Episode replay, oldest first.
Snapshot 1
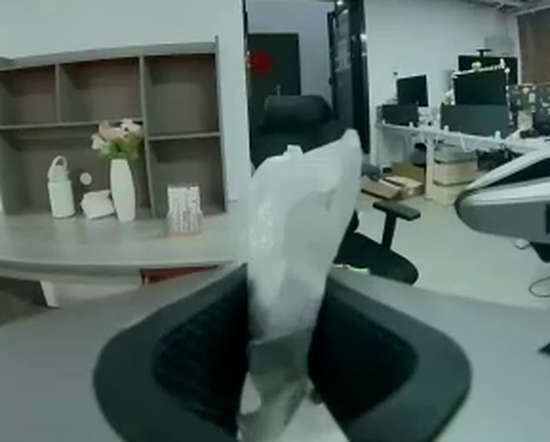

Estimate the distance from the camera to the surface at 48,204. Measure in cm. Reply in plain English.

It's 100.0 cm away.

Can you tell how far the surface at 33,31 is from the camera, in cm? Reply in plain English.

Close to 73.6 cm.

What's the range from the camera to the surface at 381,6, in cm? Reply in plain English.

About 288.8 cm.

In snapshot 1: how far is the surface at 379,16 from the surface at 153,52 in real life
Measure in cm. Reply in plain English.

Somewhere around 350.1 cm.

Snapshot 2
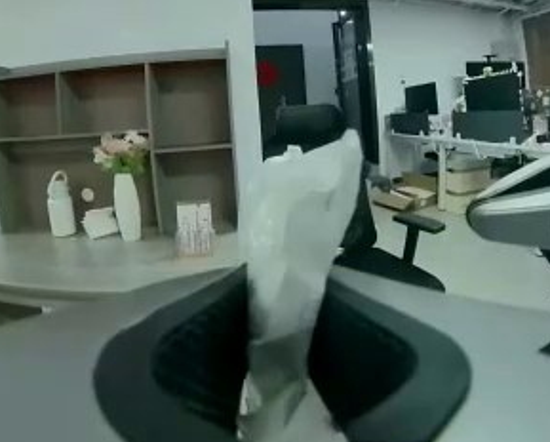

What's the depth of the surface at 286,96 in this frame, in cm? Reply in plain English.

About 341.2 cm from the camera.

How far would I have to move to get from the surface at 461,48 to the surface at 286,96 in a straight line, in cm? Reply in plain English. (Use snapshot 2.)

Close to 269.2 cm.

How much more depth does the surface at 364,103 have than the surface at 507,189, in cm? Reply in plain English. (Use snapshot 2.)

The gap is 317.6 cm.

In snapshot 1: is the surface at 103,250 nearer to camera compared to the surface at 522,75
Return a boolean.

True

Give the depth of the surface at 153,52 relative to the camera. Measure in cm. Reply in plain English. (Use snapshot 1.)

Maybe 74.7 cm.

